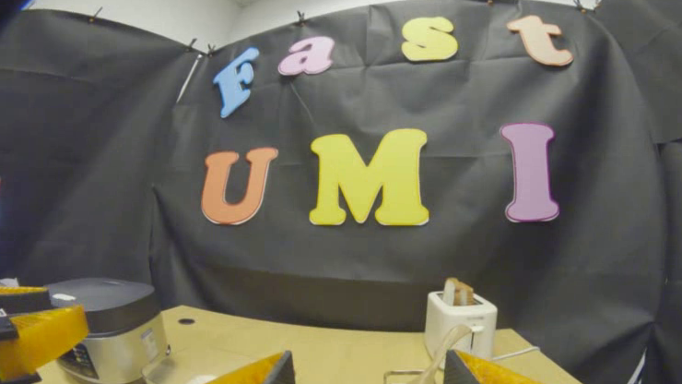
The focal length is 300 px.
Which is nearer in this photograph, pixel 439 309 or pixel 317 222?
pixel 439 309

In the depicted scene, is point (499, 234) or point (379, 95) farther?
point (379, 95)

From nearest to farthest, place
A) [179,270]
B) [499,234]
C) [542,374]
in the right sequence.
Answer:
1. [542,374]
2. [499,234]
3. [179,270]

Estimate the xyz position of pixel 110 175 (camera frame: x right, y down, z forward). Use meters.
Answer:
(-0.922, -0.130, 0.957)

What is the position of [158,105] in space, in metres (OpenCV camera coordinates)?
(-0.833, -0.493, 1.174)

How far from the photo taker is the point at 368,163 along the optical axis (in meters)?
0.873

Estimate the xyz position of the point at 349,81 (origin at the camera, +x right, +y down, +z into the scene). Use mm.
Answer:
(24, -430, 978)

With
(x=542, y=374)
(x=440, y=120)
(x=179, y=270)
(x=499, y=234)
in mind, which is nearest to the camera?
(x=542, y=374)

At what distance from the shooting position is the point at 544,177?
67.1cm

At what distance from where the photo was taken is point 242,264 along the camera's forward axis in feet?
3.091

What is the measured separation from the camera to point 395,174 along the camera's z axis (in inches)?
32.75

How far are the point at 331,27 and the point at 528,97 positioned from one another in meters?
0.827

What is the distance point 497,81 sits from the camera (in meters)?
0.783

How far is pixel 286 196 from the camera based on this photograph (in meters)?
0.951

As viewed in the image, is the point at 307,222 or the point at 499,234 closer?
the point at 499,234

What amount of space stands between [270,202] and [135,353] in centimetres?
68.9

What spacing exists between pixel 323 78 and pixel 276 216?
568 millimetres

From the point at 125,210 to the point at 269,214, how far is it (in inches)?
25.36

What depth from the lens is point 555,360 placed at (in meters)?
0.557

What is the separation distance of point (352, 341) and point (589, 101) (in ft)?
3.440

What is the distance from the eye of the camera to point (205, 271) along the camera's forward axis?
999 millimetres

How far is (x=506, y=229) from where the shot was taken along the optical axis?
0.692 m

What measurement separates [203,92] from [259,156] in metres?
0.600
